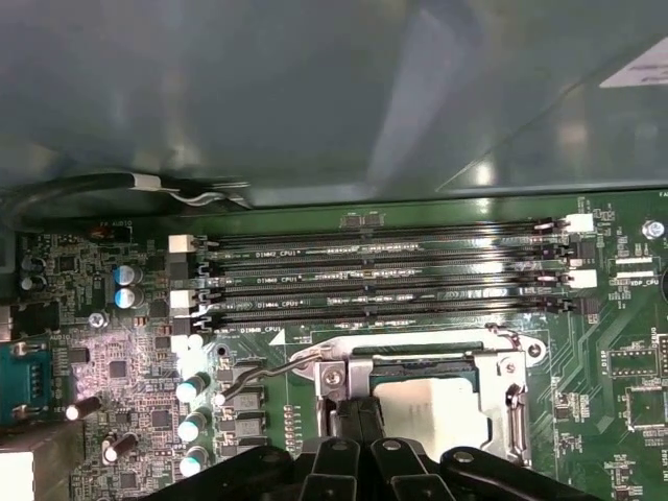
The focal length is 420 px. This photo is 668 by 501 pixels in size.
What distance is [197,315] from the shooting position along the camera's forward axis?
0.156m

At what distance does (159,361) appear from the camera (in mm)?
169

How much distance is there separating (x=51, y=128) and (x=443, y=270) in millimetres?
136

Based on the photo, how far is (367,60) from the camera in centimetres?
6.1

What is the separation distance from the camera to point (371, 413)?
0.471ft

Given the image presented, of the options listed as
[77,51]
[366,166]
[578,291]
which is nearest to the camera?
[77,51]

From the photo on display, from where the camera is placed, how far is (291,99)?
2.96 inches

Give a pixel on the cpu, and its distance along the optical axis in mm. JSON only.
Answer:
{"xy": [433, 401], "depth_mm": 161}

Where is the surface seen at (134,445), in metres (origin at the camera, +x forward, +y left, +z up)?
(0.167, 0.081, -0.077)

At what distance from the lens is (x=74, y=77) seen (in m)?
0.064

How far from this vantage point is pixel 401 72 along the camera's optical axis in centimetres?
6.5

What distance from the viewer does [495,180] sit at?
5.72 inches

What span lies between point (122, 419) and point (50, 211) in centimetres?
8.7

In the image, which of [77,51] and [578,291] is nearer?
[77,51]

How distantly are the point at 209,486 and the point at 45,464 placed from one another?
0.100 m

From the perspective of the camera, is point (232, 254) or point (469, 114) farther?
point (232, 254)

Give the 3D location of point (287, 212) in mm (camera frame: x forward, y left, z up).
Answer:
(169, 18, 18)

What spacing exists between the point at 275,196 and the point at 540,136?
0.099m
